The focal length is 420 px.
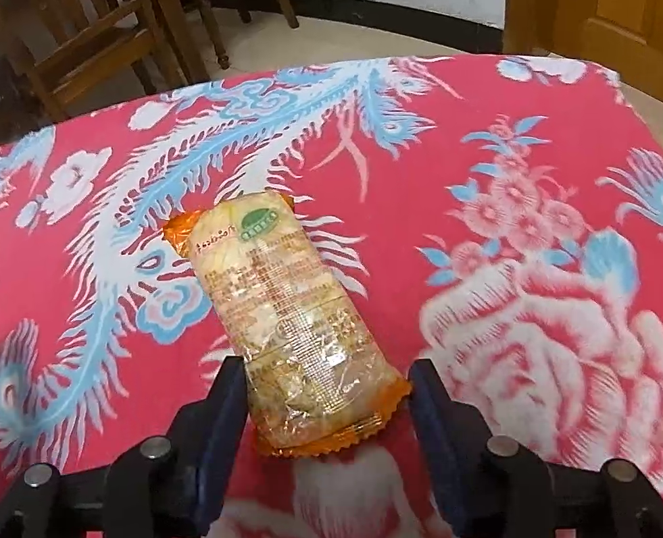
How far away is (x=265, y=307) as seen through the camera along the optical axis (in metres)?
0.122

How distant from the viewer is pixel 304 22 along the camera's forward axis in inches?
62.91

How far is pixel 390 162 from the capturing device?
7.94 inches

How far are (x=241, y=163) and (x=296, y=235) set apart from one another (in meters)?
0.101

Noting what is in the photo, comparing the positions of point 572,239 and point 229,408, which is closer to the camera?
point 229,408

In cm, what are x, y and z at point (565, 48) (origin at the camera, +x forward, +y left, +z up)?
(113.5, -82.0, 76.6)

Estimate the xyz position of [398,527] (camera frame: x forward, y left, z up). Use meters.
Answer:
(0.111, -0.021, -0.081)

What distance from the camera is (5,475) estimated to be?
0.436 feet

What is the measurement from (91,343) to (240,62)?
1.570m

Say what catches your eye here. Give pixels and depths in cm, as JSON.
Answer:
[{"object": "cloth-covered worktop", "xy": [570, 194], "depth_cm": 17.3}, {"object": "snack wrapper", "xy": [289, 315], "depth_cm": 12.0}]

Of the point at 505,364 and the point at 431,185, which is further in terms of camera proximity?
the point at 431,185

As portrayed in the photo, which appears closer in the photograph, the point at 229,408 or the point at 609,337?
the point at 229,408

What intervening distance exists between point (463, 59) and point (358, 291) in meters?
0.196

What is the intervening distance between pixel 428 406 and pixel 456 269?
0.248 ft

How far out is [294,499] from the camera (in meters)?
0.121

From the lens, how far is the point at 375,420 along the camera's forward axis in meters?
0.112

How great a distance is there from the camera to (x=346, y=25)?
4.940 feet

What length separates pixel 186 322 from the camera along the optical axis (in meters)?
0.167
